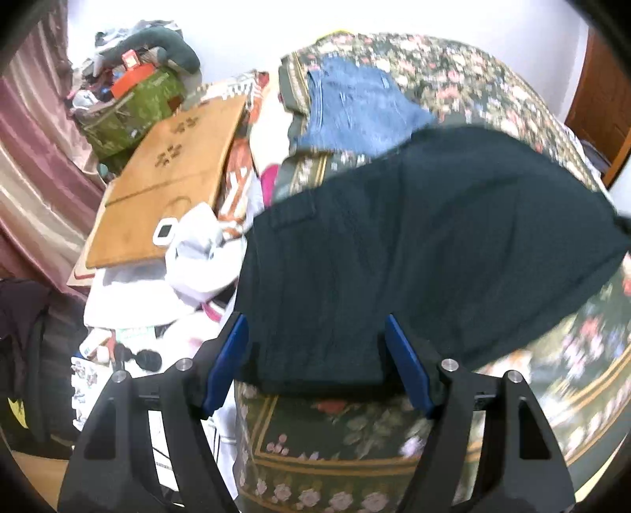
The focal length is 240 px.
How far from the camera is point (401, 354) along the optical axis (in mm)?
89

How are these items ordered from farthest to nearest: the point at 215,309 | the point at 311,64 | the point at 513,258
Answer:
the point at 311,64 > the point at 215,309 > the point at 513,258

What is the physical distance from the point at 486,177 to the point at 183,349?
354 mm

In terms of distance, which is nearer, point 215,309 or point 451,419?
point 451,419

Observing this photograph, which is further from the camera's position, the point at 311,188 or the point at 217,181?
the point at 217,181

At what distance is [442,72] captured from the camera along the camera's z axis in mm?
439

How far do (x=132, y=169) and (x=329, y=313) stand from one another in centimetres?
60.8

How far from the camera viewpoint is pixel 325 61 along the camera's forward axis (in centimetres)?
42.7

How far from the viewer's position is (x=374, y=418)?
110 mm

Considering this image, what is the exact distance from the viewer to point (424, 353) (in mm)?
79

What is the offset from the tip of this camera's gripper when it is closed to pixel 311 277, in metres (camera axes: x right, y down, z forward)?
(-0.004, -0.017, 0.051)

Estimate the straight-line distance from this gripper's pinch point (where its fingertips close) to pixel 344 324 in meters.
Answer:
0.027

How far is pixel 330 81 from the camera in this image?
1.327 ft

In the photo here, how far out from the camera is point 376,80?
1.437 feet

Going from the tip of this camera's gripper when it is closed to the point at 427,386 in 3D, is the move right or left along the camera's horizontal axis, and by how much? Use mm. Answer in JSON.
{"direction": "right", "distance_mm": 36}

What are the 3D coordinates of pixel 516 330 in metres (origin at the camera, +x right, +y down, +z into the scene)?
(0.114, 0.043, 0.097)

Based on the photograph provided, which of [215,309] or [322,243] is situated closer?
[322,243]

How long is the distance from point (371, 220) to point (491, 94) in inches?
16.22

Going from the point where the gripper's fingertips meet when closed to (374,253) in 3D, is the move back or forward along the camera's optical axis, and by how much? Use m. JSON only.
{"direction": "forward", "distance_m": 0.044}

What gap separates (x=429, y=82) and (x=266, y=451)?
2.110 feet

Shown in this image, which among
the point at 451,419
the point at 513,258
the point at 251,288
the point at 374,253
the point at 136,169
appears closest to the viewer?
the point at 451,419

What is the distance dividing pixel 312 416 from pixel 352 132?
400 millimetres

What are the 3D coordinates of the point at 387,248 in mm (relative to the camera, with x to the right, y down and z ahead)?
(52, -5, 173)

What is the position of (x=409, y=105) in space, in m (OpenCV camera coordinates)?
(0.194, -0.311, 0.409)

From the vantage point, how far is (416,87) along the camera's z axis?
43.4 centimetres

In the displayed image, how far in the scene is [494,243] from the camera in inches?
5.26

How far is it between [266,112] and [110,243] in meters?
0.431
